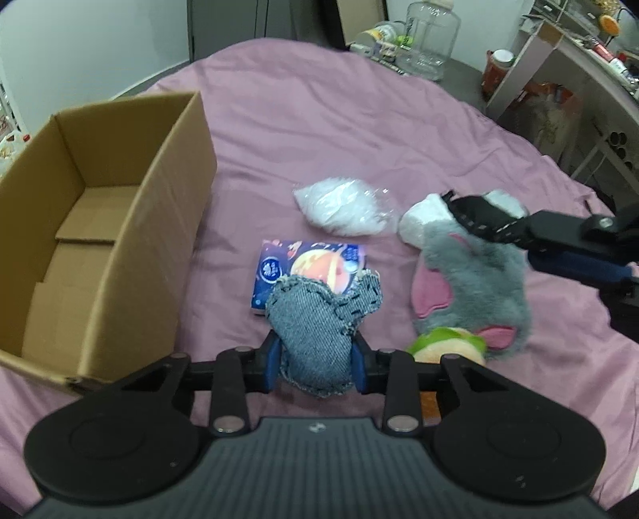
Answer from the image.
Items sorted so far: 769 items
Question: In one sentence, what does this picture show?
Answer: It shows a black robot gripper closing around a small denim item on a pinkish-purple sheet, with an open cardboard box and other small items nearby.

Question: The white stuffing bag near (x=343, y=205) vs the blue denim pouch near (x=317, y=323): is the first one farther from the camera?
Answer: yes

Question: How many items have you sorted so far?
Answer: 769 items

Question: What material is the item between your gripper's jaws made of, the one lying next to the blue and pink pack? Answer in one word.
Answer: Denim

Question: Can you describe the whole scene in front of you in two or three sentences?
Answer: A bed or similar surface covered with a pinkish-purple sheet holds an open cardboard box on the left and a group of small items in the middle, including a denim item, a clear bag of white material, a blue and pink pack and some plush items. My black gripper reaches in from the bottom with its jaws around the denim item, and another dark robotic arm comes in from the right. Jars and other household things stand in the background.

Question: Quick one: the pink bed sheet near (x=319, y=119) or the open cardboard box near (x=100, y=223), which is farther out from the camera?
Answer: the pink bed sheet

